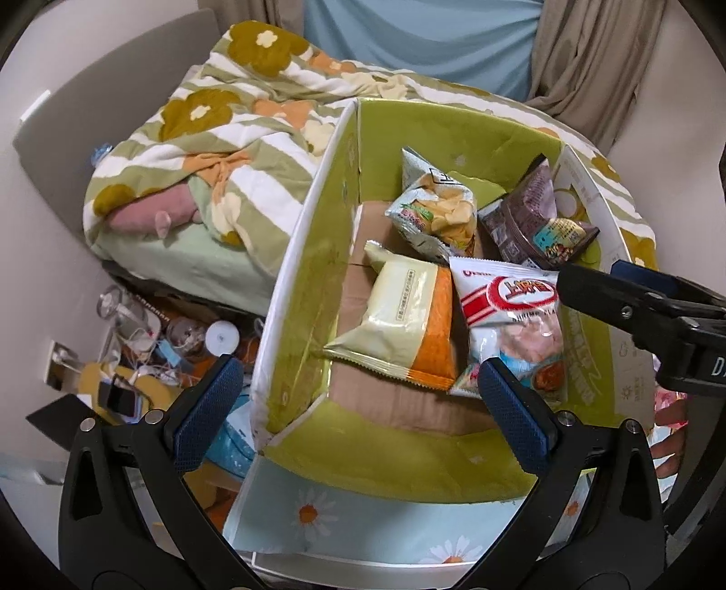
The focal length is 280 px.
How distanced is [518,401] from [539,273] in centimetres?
17.1

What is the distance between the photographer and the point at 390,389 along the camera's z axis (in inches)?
9.07

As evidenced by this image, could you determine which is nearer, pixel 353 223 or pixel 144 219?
pixel 353 223

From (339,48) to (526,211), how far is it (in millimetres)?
1466

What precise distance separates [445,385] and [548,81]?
1518mm

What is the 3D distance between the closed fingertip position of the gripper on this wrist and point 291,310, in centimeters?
4.4

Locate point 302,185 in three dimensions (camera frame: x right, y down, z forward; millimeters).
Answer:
(-122, -193, 536)

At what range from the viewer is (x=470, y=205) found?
0.251 metres

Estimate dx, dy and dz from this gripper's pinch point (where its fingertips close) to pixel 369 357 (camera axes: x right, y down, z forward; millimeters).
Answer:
(6, 26, 85)

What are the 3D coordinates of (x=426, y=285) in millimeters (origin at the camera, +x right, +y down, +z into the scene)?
(51, 3, 220)

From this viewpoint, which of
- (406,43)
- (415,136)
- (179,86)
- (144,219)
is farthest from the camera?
(406,43)

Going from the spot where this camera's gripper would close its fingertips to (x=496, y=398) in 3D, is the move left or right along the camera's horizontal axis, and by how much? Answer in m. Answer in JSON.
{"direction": "right", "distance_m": 0.053}

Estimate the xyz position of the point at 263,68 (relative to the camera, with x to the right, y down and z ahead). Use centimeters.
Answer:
(-35.5, -76.1, 73.8)

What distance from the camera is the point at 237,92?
72.3cm

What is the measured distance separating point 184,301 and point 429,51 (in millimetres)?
1561

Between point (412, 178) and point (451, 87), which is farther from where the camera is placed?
point (451, 87)

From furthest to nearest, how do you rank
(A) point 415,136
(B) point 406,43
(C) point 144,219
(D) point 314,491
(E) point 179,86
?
1. (B) point 406,43
2. (E) point 179,86
3. (C) point 144,219
4. (A) point 415,136
5. (D) point 314,491

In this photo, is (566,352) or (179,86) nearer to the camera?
(566,352)

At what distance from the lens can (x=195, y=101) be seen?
67.2 cm

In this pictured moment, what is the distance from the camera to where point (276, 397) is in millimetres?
128

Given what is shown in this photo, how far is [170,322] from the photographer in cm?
88.7

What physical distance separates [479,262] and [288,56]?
998 mm

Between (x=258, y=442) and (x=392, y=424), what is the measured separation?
143 millimetres

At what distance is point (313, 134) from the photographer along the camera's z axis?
69.0cm

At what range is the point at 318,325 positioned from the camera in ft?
0.662

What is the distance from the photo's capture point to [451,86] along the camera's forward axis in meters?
0.897

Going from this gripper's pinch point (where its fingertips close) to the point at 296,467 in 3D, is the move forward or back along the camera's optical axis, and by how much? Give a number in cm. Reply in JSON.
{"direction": "back", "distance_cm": 3.1}
